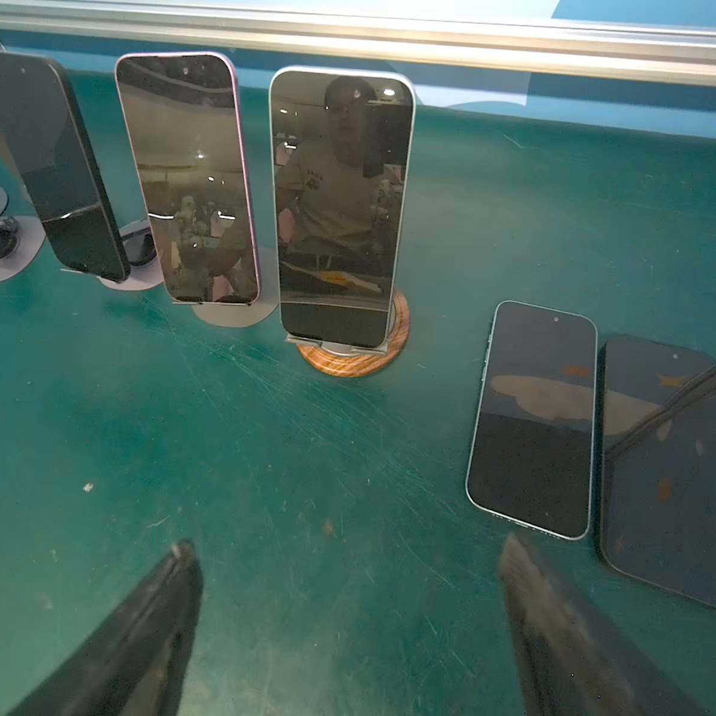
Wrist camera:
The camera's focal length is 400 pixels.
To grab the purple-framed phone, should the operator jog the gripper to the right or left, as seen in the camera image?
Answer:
left
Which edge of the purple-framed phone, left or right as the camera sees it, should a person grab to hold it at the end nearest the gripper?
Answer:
right
